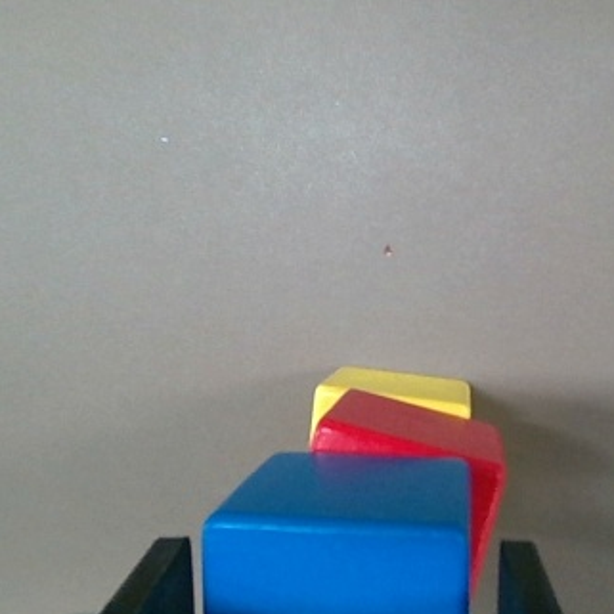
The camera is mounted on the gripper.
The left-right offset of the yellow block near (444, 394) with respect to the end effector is three centimetres to the right.
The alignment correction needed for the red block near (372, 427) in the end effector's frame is zero centimetres to the right and three centimetres up.
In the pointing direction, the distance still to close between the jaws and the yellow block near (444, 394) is nine centimetres.
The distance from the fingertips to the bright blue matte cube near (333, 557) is four centimetres.
